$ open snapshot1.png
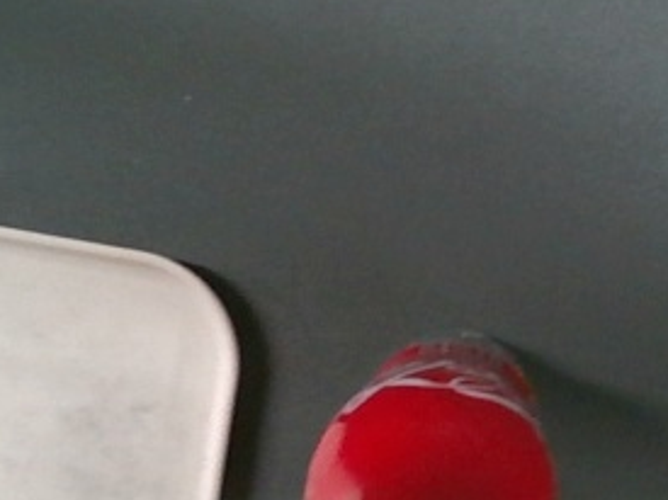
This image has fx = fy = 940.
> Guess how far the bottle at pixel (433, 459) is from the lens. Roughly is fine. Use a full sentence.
The bottle at pixel (433, 459) lies at roughly 147 millimeters from the camera.
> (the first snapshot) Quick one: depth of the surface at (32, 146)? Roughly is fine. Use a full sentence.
The camera is separated from the surface at (32, 146) by 303 millimeters.
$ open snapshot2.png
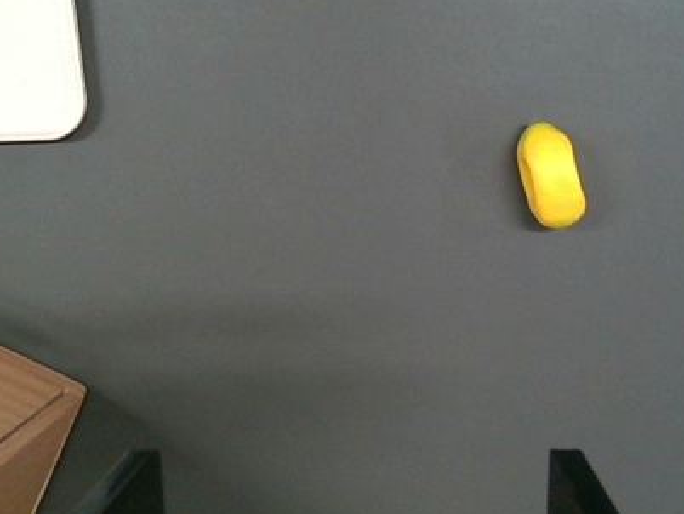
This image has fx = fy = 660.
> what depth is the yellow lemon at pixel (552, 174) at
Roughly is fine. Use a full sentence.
Relative to the camera, the yellow lemon at pixel (552, 174) sits at a depth of 501 millimeters.
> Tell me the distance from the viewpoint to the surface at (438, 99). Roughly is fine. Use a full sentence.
The surface at (438, 99) has a depth from the camera of 534 millimeters.
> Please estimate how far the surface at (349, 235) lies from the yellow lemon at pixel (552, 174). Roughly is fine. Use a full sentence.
A straight line from the surface at (349, 235) to the yellow lemon at pixel (552, 174) would be 177 millimeters long.
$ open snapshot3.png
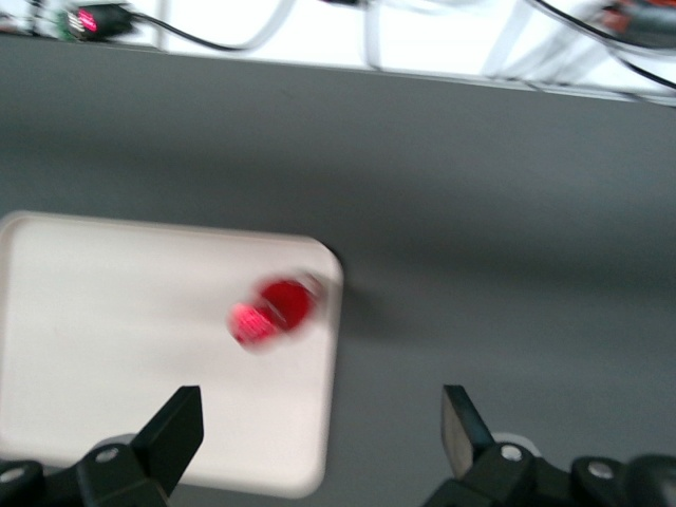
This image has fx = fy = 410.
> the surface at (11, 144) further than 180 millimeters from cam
yes
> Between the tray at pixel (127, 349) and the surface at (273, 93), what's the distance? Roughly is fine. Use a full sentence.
The tray at pixel (127, 349) and the surface at (273, 93) sit about 316 millimeters from each other.
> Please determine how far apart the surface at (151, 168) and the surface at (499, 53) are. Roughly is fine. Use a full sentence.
Measured point to point, the surface at (151, 168) and the surface at (499, 53) are 385 millimeters apart.
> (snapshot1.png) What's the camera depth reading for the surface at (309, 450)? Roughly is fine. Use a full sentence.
The surface at (309, 450) lies at roughly 290 millimeters from the camera.
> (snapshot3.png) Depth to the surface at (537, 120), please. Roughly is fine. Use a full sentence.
The surface at (537, 120) sits 412 millimeters from the camera.
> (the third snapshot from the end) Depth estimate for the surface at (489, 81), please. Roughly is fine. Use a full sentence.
The camera is separated from the surface at (489, 81) by 282 millimeters.
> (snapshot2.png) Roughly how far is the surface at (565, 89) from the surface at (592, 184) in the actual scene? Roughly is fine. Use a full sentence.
The surface at (592, 184) lies at a distance from the surface at (565, 89) of about 83 millimeters.
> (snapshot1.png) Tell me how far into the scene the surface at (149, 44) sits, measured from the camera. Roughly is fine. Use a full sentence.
From where the picture was taken, the surface at (149, 44) is about 298 millimeters away.
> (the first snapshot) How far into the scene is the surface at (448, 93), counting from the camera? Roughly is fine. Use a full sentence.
Seen from the camera, the surface at (448, 93) lies at a depth of 283 millimeters.
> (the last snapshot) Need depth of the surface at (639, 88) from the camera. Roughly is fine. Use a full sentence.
Seen from the camera, the surface at (639, 88) lies at a depth of 412 millimeters.
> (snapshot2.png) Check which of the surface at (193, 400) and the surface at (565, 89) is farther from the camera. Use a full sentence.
Of the two, the surface at (193, 400) and the surface at (565, 89), the farther is the surface at (193, 400).
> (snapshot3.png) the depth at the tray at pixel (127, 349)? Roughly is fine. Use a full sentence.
The photo places the tray at pixel (127, 349) at a depth of 439 millimeters.
